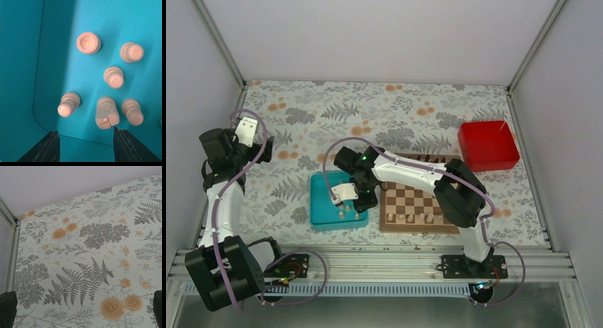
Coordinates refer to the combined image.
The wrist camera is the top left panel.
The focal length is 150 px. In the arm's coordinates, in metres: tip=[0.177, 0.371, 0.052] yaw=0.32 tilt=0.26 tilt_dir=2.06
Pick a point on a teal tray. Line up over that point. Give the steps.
Teal tray: at (17, 70)
Spot straight below the gripper: (92, 114)
Gap right in the picture ≈ -0.047 m
Gap up in the picture ≈ 0.043 m
Picture right, in the arm's axes = (cos(yaw), sin(yaw)) = (cos(0.32), sin(0.32)) = (0.949, 0.315)
Picture up, in the arm's axes = (-sin(yaw), cos(yaw)) = (-0.315, 0.949)
Move = gap right · picture right + gap up · picture up = -0.047 · (0.949, 0.315) + 0.043 · (-0.315, 0.949) = (-0.058, 0.026) m
Target = tip + move = (0.177, 0.371) + (-0.058, 0.026) = (0.119, 0.397) m
Distance to move = √((-0.058)² + 0.026²) = 0.064 m
Lined up before the move (within 0.02 m)? 0.064 ≥ 0.02, so no
